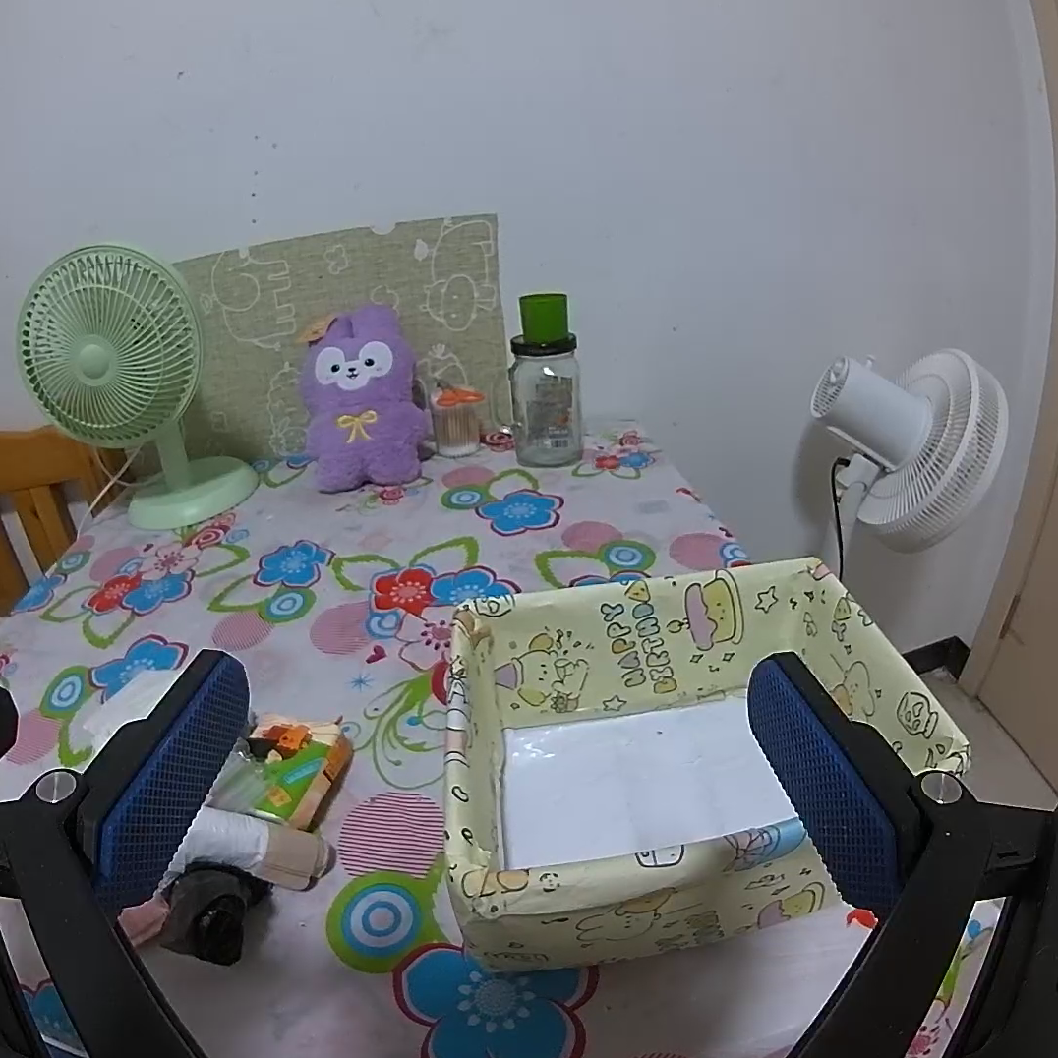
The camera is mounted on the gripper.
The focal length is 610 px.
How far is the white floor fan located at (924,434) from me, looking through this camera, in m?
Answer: About 0.632 m
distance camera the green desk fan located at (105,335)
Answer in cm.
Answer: About 47.9 cm
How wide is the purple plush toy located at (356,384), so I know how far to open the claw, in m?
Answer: About 0.125 m
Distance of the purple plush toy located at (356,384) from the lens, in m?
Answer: About 0.649 m
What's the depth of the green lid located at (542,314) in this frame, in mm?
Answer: About 610 mm
